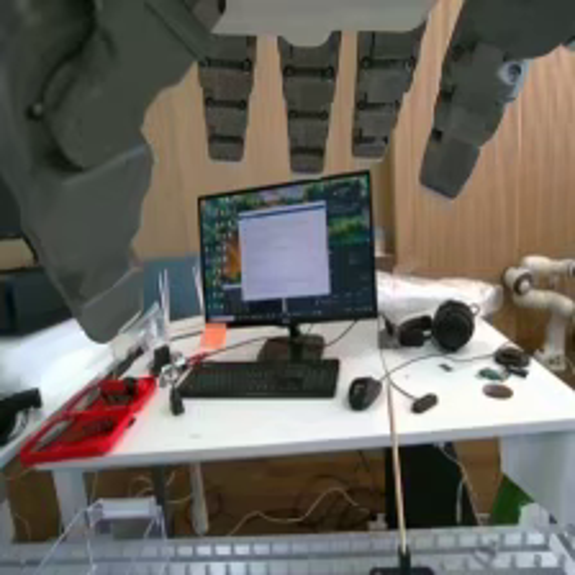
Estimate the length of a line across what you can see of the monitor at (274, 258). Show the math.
True span ≈ 52.3 cm
Endpoints: (204, 264), (370, 250)
Apparent span = √((370 − 204)² + (264 − 250)²) = 167 px
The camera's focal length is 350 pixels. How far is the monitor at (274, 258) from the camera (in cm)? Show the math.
Depth = focal length × true span ÷ apparent span = 350 × 52.3 ÷ 167 = 109.6 cm
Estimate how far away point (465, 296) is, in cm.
108.4
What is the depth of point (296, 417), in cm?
80.6
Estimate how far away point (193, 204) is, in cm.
275.6
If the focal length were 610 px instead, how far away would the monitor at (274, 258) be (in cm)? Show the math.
Depth = focal length × true span ÷ apparent span = 610 × 52.3 ÷ 167 = 191.0 cm
